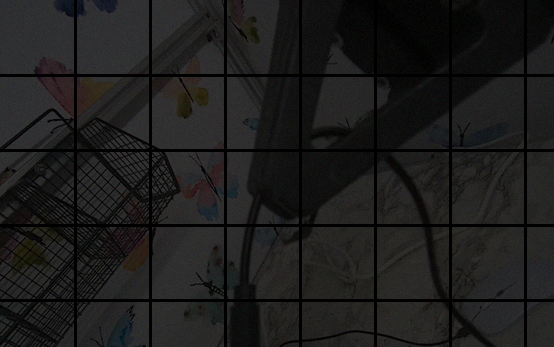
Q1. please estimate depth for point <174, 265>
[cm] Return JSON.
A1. {"result_cm": 60.3}

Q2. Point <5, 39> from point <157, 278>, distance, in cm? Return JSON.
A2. {"result_cm": 37.2}

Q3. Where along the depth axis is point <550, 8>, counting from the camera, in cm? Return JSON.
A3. {"result_cm": 8.3}

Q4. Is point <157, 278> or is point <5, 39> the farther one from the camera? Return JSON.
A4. {"result": "point <157, 278>"}

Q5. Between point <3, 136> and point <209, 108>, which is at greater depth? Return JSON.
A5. {"result": "point <209, 108>"}

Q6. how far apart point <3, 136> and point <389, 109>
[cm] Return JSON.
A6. {"result_cm": 52.5}

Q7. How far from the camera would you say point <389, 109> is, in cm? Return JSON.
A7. {"result_cm": 8.5}

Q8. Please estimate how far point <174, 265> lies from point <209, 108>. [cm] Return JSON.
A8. {"result_cm": 30.0}

